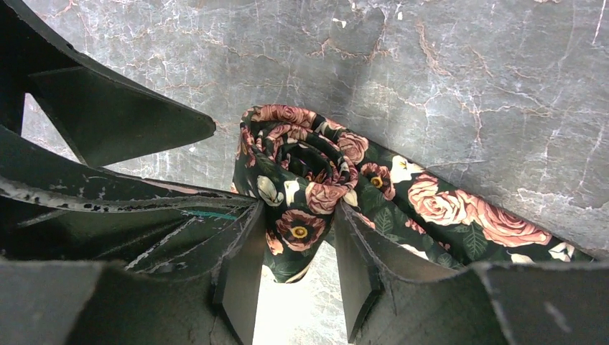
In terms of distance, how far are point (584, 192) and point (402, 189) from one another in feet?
0.254

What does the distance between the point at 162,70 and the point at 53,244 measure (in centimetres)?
19.5

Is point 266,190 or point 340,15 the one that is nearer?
point 266,190

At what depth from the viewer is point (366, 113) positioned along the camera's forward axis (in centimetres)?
17.8

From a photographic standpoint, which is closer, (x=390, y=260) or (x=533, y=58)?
(x=390, y=260)

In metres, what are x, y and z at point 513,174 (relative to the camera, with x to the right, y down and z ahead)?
(0.101, 0.000, 0.147)

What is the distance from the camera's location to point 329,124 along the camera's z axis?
0.184m

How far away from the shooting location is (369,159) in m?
0.176

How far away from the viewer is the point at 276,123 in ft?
0.579

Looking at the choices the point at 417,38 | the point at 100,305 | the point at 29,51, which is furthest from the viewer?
the point at 417,38

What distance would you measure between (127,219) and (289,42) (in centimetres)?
14.2

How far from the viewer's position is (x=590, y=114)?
0.131 meters

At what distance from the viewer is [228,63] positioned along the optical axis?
8.70 inches

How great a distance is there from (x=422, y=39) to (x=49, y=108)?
0.612ft

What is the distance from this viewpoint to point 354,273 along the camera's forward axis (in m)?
0.091

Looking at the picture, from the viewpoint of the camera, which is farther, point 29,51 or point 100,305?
point 29,51

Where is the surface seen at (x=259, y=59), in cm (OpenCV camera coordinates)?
(-2.9, -7.6, 20.7)

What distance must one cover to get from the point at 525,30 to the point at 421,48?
4.4 centimetres

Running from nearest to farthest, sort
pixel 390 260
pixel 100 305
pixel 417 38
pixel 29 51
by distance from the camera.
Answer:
pixel 100 305, pixel 390 260, pixel 29 51, pixel 417 38

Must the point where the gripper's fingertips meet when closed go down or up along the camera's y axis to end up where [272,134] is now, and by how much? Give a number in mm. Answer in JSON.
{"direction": "up", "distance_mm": 38}

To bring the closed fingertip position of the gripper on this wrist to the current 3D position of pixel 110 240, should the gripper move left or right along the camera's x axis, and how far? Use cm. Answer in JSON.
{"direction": "left", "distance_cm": 6.8}

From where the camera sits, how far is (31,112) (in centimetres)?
38.4

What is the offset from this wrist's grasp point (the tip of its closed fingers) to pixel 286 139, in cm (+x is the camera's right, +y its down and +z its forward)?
(-0.8, -3.6, 2.7)

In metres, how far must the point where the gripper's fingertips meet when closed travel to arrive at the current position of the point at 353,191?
0.044

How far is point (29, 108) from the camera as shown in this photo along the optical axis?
385 millimetres

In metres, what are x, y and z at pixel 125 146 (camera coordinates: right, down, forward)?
(-0.102, -0.016, 0.178)

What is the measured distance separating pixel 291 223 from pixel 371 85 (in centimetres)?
9.1
